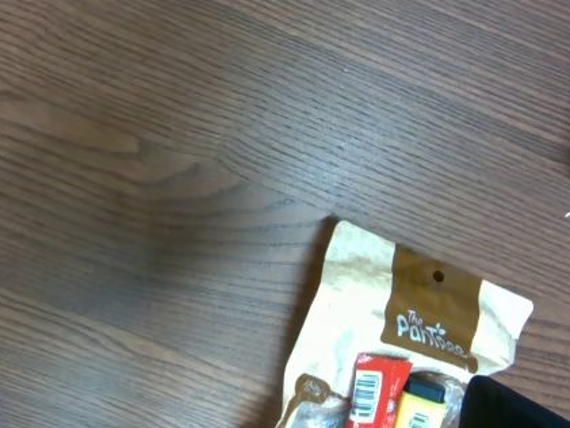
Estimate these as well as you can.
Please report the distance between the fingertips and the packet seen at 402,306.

~0.201 m

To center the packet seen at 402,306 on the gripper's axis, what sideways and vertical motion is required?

right 0.110 m, down 0.077 m

